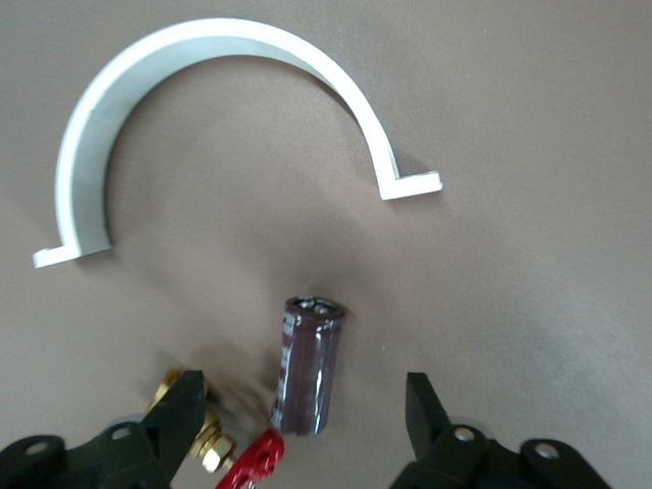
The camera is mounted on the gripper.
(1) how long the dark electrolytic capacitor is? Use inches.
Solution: 2.5 inches or so.
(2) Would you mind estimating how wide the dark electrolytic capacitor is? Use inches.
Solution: 1.0 inches, roughly.
